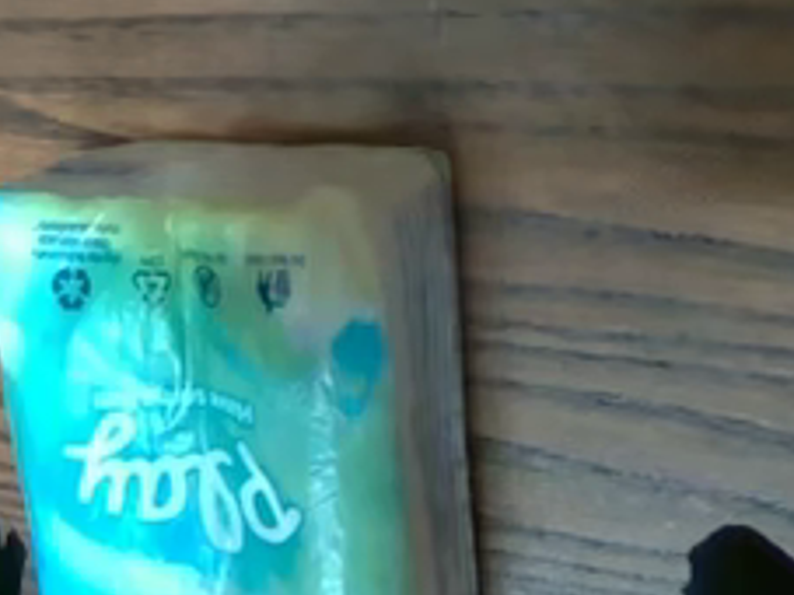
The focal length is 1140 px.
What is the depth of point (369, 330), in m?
0.12
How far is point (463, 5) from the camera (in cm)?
13.2
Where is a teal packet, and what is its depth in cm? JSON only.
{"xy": [222, 278], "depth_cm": 11.6}
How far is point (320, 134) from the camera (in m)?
0.14
